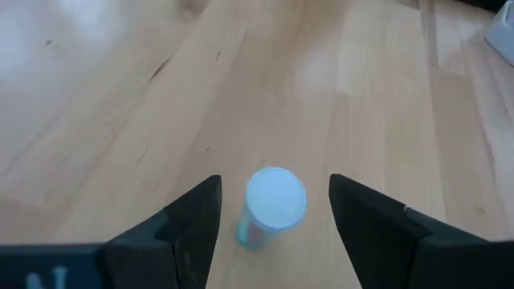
Relative to the camera, the white cap @ (275, 200) sits at a depth of 4.2 in.
In the left-right direction, the white cap @ (275, 200) is displaced from the claw by 0.1 in left.
